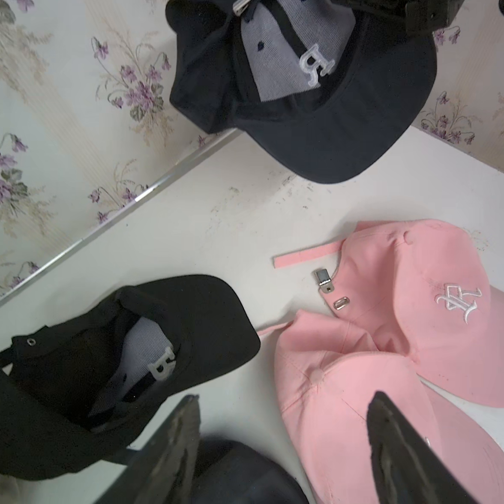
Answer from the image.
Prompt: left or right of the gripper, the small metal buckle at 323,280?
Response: right

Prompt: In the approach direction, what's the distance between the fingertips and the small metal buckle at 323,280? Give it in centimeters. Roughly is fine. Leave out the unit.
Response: 29

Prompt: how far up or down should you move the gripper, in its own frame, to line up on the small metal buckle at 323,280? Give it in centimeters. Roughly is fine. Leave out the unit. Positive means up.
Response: -14

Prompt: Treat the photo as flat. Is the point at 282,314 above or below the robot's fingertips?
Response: above

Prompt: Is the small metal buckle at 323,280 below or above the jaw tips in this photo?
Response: above

